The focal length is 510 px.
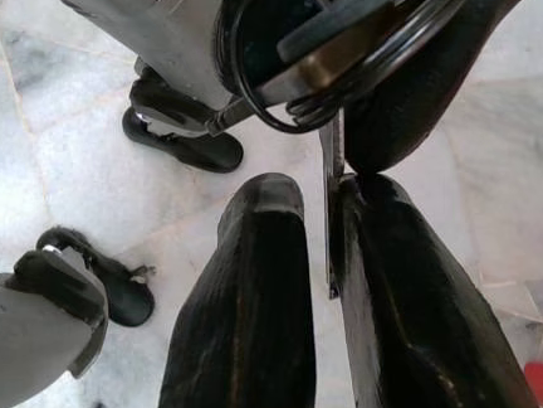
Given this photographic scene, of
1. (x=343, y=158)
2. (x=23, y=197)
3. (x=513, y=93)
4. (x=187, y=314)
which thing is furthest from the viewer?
(x=513, y=93)

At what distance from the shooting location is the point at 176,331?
69 mm

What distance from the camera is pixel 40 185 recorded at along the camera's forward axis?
2.380 ft

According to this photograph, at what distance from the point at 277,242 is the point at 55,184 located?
0.722 metres

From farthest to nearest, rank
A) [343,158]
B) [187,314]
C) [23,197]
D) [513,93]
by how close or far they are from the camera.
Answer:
[513,93] → [23,197] → [343,158] → [187,314]

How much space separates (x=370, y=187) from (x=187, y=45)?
23.7 cm

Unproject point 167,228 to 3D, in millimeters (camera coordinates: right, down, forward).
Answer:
(-149, 35, 752)

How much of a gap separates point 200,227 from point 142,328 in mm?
161

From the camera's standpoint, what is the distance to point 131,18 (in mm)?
254

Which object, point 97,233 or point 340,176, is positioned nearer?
point 340,176

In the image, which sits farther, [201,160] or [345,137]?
[201,160]

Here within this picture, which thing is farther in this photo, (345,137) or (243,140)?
(243,140)

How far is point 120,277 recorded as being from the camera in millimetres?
684

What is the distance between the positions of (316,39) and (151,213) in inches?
27.71

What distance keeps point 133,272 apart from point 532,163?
26.97 inches

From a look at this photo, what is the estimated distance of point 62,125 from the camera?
745 millimetres

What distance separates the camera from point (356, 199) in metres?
0.080

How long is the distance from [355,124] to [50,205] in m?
0.713

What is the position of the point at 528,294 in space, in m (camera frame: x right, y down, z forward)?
(0.428, 0.150, 0.824)

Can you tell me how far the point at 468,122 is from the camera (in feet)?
2.832

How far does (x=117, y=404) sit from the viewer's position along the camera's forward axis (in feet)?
2.308

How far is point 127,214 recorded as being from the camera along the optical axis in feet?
2.413

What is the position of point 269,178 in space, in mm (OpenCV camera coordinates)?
(0, -5, 90)
